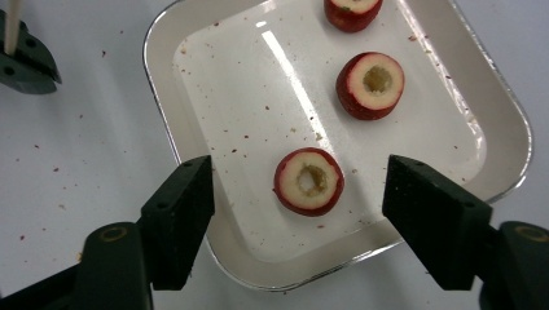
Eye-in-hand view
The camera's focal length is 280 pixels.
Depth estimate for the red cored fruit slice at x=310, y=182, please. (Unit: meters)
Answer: That's 0.136 m.
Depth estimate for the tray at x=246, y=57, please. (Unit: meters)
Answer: That's 0.154 m.
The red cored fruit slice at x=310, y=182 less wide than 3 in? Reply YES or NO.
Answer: YES
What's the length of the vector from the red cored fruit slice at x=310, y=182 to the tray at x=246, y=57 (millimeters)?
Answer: Roughly 76 mm.
